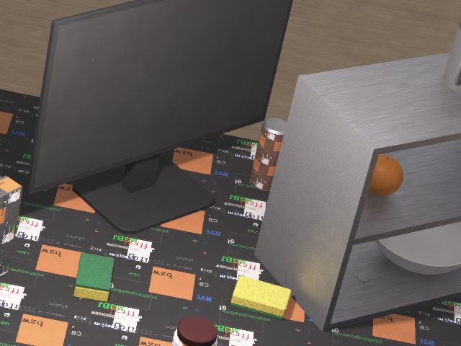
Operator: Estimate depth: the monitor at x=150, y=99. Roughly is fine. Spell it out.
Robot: Three hundred one centimetres.
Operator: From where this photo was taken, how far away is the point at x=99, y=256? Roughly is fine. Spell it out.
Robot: Two hundred ninety-three centimetres.
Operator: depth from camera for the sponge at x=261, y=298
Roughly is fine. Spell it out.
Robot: Two hundred ninety-two centimetres.
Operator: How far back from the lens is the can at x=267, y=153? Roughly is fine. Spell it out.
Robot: Three hundred eighteen centimetres.
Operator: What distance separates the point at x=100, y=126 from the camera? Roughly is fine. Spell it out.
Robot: Two hundred ninety-six centimetres.
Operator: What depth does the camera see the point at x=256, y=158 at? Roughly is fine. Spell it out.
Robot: Three hundred twenty-one centimetres.
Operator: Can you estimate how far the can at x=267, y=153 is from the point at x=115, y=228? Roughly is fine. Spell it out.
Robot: Thirty-three centimetres.
